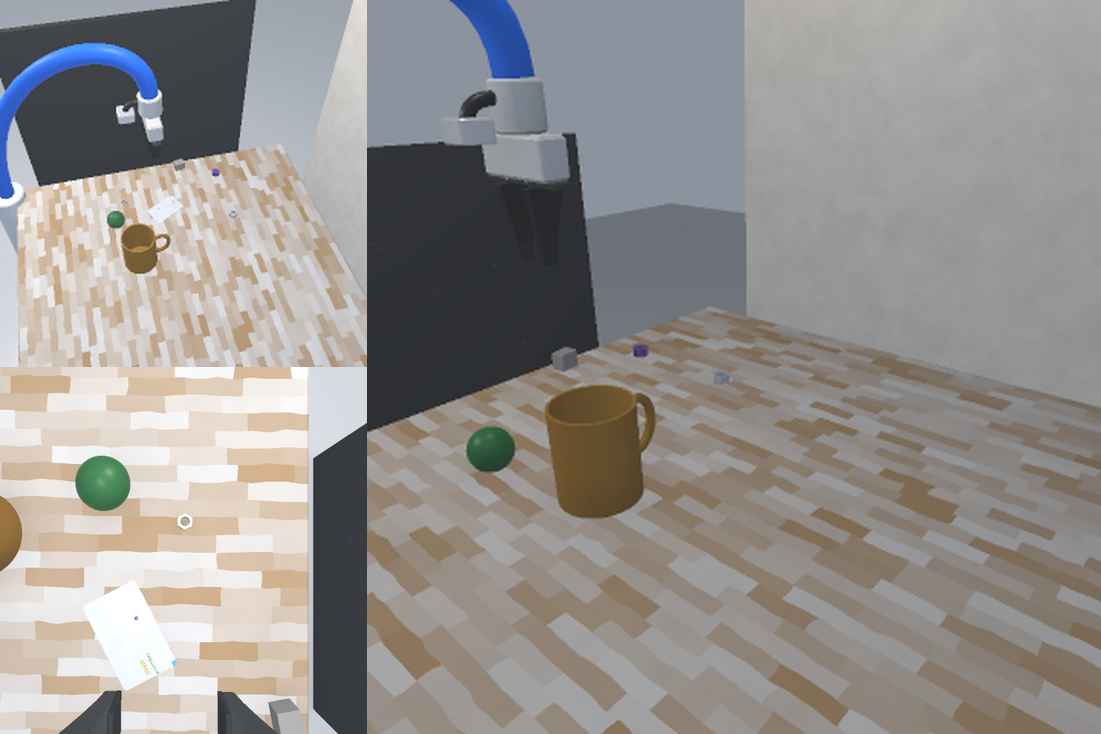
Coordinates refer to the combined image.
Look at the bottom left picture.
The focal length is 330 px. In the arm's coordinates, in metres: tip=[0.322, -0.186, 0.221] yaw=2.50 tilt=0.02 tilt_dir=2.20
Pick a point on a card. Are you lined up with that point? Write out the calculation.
Card: pixel (129, 635)
Spot straight below the gripper: (165, 618)
Gap right in the image ≈ -0.033 m
Gap up in the image ≈ -0.015 m
Image right, in the arm's axes = (cos(yaw), sin(yaw)) = (cos(2.50), sin(2.50)) = (-0.801, 0.598)
Image up, in the arm's axes = (-sin(yaw), cos(yaw)) = (-0.598, -0.801)
Move = gap right × image right + gap up × image up = -0.033 × (-0.801, 0.598) + (-0.015) × (-0.598, -0.801) = (0.035, -0.008) m
New position = tip + move = (0.322, -0.186) + (0.035, -0.008) = (0.357, -0.194) m
Length of the move = √(0.035² + (-0.008)²) = 0.036 m
Lined up (within 0.02 m)? 0.036 ≥ 0.02, so no
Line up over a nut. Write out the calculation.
Nut: pixel (184, 516)
Spot straight below the gripper: (165, 618)
Gap right in the image ≈ 0.017 m
Gap up in the image ≈ 0.093 m
Image right, in the arm's axes = (cos(yaw), sin(yaw)) = (cos(2.50), sin(2.50)) = (-0.801, 0.598)
Image up, in the arm's axes = (-sin(yaw), cos(yaw)) = (-0.598, -0.801)
Move = gap right × image right + gap up × image up = 0.017 × (-0.801, 0.598) + 0.093 × (-0.598, -0.801) = (-0.069, -0.064) m
New position = tip + move = (0.322, -0.186) + (-0.069, -0.064) = (0.253, -0.250) m
Length of the move = √((-0.069)² + (-0.064)²) = 0.094 m
Lined up before the move (within 0.02 m)? 0.094 ≥ 0.02, so no
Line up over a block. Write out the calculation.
Block: pixel (286, 717)
Spot straight below the gripper: (165, 618)
Gap right in the image ≈ 0.100 m
Gap up in the image ≈ -0.077 m
Image right, in the arm's axes = (cos(yaw), sin(yaw)) = (cos(2.50), sin(2.50)) = (-0.801, 0.598)
Image up, in the arm's axes = (-sin(yaw), cos(yaw)) = (-0.598, -0.801)
Move = gap right × image right + gap up × image up = 0.100 × (-0.801, 0.598) + (-0.077) × (-0.598, -0.801) = (-0.034, 0.121) m
New position = tip + move = (0.322, -0.186) + (-0.034, 0.121) = (0.288, -0.065) m
Length of the move = √((-0.034)² + 0.121²) = 0.126 m
Lined up before the move (within 0.02 m)? 0.126 ≥ 0.02, so no
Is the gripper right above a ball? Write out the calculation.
Ball: pixel (102, 483)
Spot straight below the gripper: (165, 618)
Gap right in the image ≈ -0.050 m
Gap up in the image ≈ 0.114 m
Image right, in the arm's axes = (cos(yaw), sin(yaw)) = (cos(2.50), sin(2.50)) = (-0.801, 0.598)
Image up, in the arm's axes = (-sin(yaw), cos(yaw)) = (-0.598, -0.801)
Move = gap right × image right + gap up × image up = -0.050 × (-0.801, 0.598) + 0.114 × (-0.598, -0.801) = (-0.028, -0.121) m
New position = tip + move = (0.322, -0.186) + (-0.028, -0.121) = (0.294, -0.307) m
Length of the move = √((-0.028)² + (-0.121)²) = 0.124 m
Lined up (within 0.02 m)? 0.124 ≥ 0.02, so no
